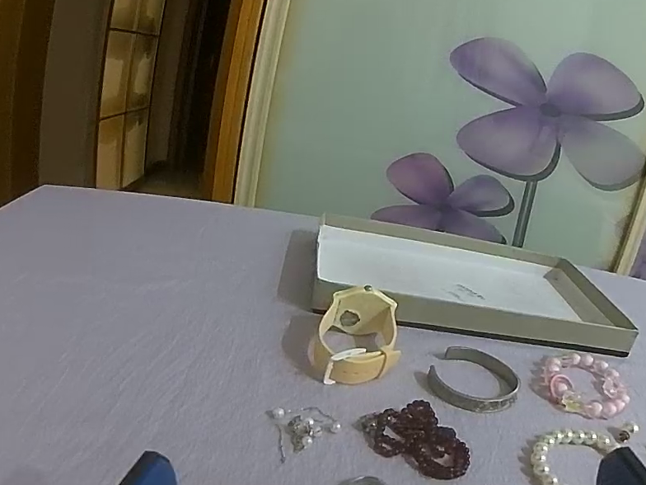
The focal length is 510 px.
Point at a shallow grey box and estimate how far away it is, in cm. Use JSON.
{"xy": [443, 281], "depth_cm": 50.7}
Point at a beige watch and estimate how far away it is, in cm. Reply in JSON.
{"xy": [361, 311], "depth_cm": 36.0}
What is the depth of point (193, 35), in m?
3.16
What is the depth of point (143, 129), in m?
3.07
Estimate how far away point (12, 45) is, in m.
1.12
